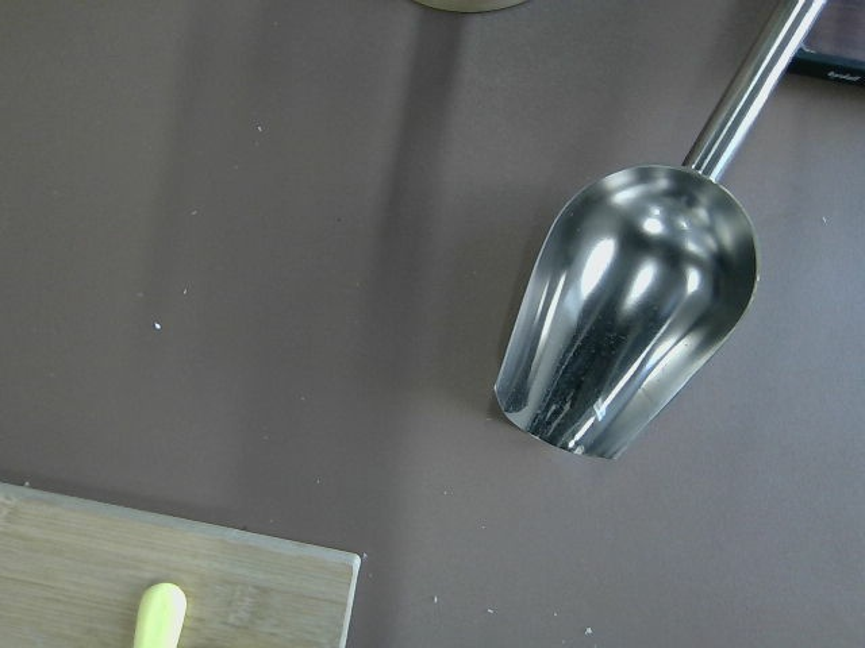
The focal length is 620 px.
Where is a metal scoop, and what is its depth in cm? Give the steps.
Pixel: (644, 277)
Edges: (623, 170), (753, 289)
Apparent span = sqrt((753 - 623)**2 + (289 - 170)**2) = 176 px
True span ~ 8.0 cm
Distance from the camera = focal length * true span / apparent span = 620 * 8.0 / 176 = 28.2 cm
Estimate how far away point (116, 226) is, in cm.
33.7
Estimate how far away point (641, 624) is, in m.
0.325
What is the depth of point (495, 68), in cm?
33.2
